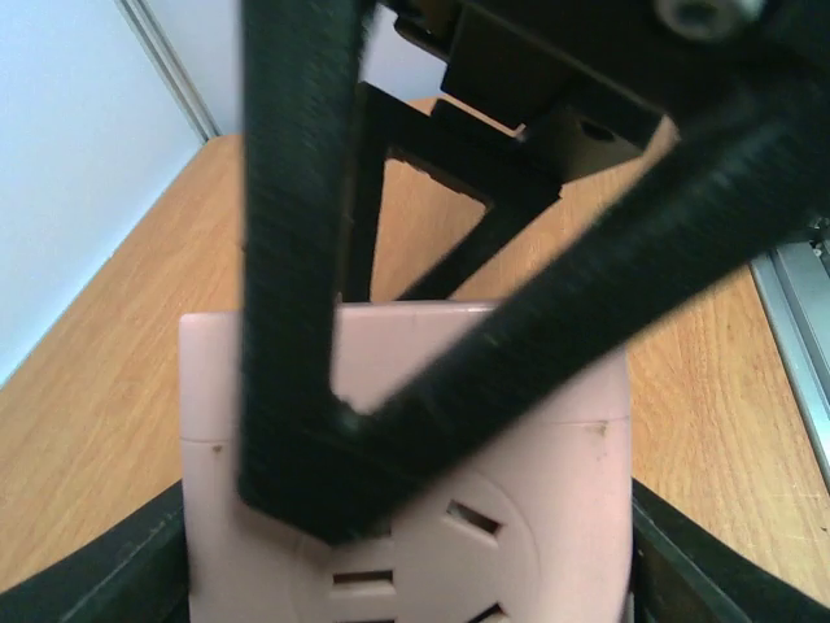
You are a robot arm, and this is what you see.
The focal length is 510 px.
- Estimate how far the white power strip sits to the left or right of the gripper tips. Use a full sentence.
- The side-to-side move that centers the gripper on the white power strip is 0.014m right.
